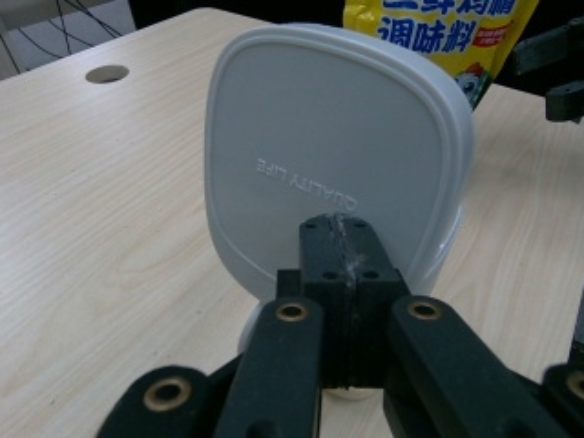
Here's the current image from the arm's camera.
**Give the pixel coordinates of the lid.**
x=334, y=128

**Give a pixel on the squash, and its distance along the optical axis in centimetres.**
This image doesn't seem to have a squash in it.

